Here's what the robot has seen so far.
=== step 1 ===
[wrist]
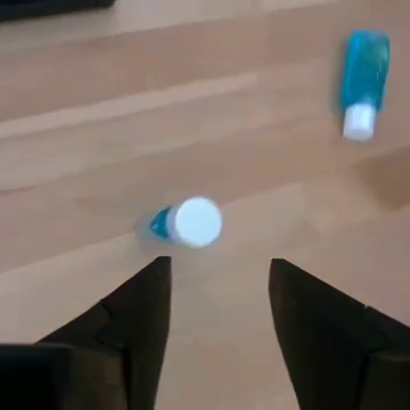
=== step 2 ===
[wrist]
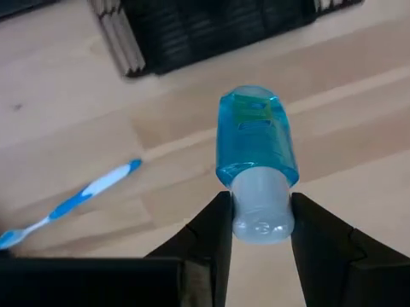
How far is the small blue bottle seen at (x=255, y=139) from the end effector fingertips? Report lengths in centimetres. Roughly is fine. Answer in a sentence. It measures 3 cm.
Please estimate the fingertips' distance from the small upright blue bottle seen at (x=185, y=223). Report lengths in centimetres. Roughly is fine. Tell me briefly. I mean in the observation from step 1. 6 cm from the fingertips.
